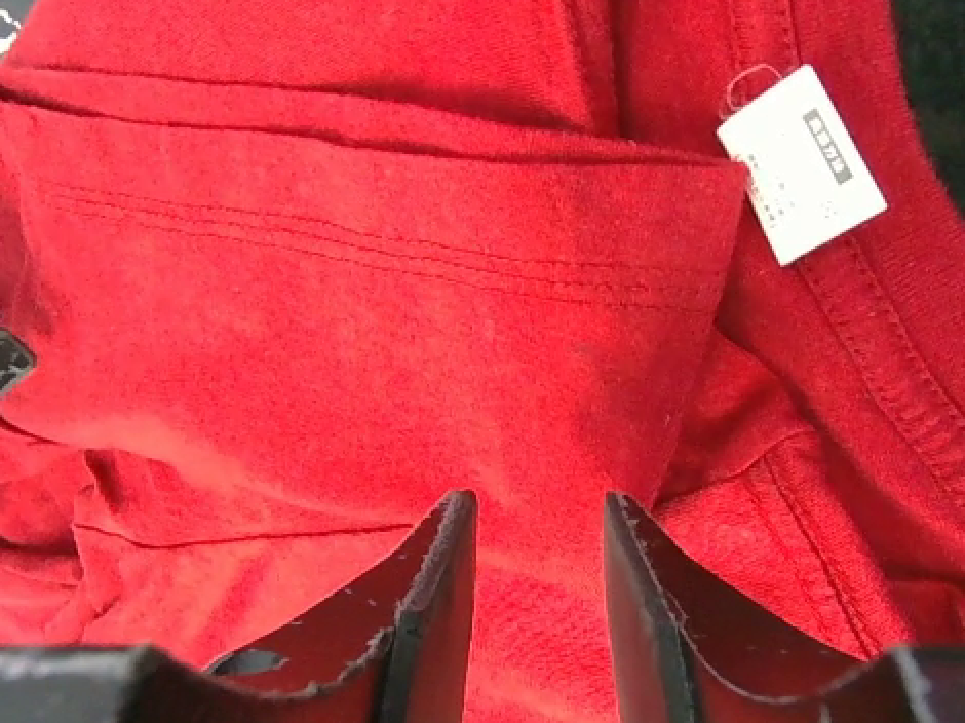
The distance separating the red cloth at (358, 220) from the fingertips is 7.1 centimetres.
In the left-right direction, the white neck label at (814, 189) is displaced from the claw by 4.5 centimetres right.
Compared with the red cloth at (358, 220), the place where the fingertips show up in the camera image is lower.
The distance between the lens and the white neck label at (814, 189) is 12.9 centimetres.
